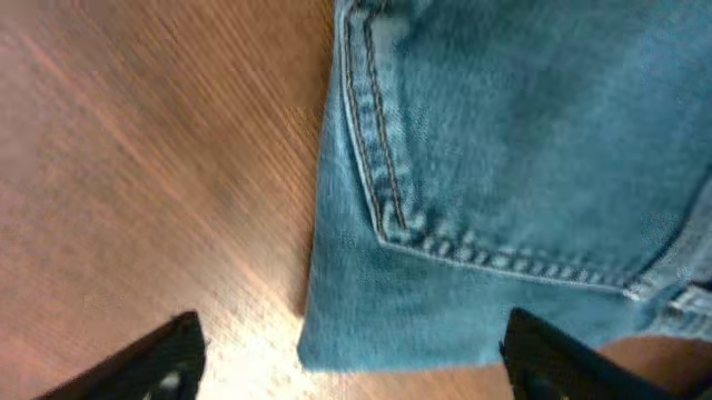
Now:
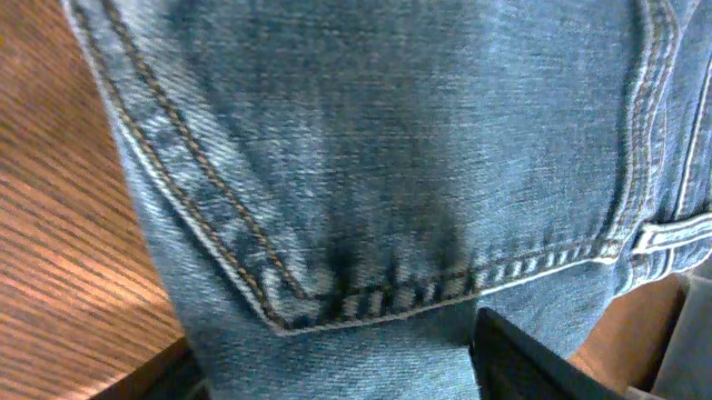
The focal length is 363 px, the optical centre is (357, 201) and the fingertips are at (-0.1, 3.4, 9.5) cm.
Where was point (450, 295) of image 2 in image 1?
[494, 265]
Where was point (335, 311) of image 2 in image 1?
[417, 242]
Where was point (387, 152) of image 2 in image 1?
[491, 157]
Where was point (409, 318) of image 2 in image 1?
[460, 267]
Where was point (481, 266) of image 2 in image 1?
[525, 255]
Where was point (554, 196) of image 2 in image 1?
[607, 229]
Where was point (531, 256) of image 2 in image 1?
[568, 265]
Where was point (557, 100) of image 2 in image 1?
[641, 158]
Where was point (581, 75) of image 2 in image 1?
[674, 144]
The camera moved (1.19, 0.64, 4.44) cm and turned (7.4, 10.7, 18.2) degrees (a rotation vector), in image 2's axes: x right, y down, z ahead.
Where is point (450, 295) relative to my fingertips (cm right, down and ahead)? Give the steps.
Match in image 1: (494, 265)
Lens distortion: small, but the point shifts too little to triangulate reliably
Depth by eye ≈ 9.7 cm
Right of the camera = (x − centre x) × depth ÷ focal length = (450 − 357) × 9.7 ÷ 363 = 2.5 cm
Down from the camera = (y − centre y) × depth ÷ focal length = (295 − 201) × 9.7 ÷ 363 = 2.5 cm
From the fingertips = (right, down, depth) − fingertips = (2.5, 2.5, 9.7) − (-0.1, 3.4, 9.5) = (2.6, -0.9, 0.2) cm
Would closing now pinch that exact spot? maybe
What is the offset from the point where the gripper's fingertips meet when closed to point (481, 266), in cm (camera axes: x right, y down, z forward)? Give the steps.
Match in image 1: (525, 255)
Lens distortion: small, but the point shifts too little to triangulate reliably
Depth by eye ≈ 9.9 cm
Right of the camera = (x − centre x) × depth ÷ focal length = (481 − 357) × 9.9 ÷ 363 = 3.4 cm
Down from the camera = (y − centre y) × depth ÷ focal length = (266 − 201) × 9.9 ÷ 363 = 1.8 cm
From the fingertips = (right, down, depth) − fingertips = (3.4, 1.8, 9.9) − (-0.1, 3.4, 9.5) = (3.5, -1.6, 0.4) cm
Would closing now pinch that exact spot? maybe
